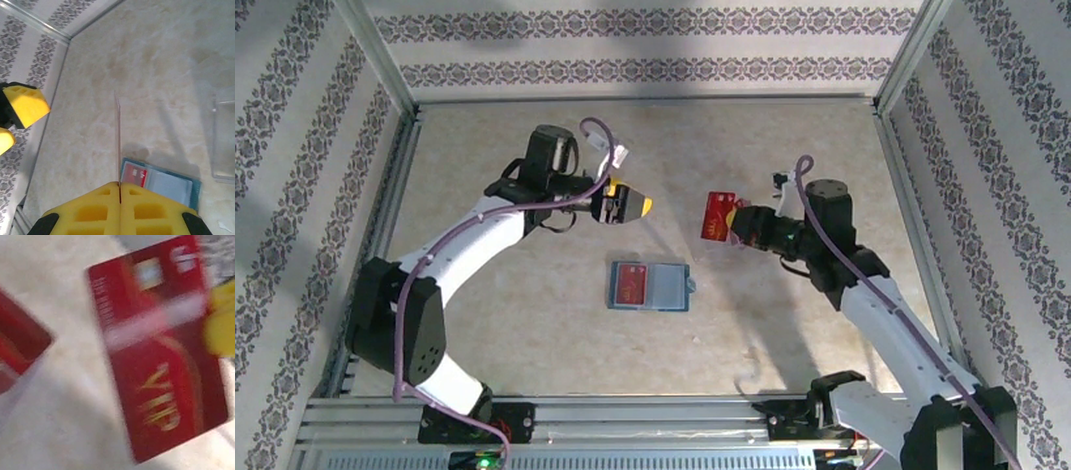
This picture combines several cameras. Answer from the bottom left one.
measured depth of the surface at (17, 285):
46.2 cm
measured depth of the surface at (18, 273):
47.4 cm
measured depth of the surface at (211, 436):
57.2 cm
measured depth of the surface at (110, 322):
19.2 cm
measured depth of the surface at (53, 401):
41.8 cm
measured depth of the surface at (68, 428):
41.4 cm
